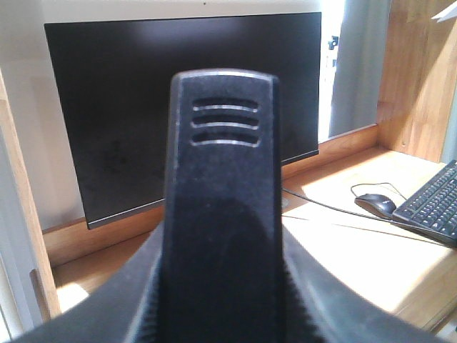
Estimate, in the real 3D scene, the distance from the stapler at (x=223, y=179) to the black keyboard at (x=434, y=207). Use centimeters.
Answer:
Approx. 82.1 centimeters
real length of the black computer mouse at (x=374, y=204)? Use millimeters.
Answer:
Approx. 83 millimeters
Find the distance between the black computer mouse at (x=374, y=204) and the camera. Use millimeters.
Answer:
Approx. 810 millimeters
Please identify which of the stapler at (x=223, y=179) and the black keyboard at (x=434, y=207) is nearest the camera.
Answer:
The stapler
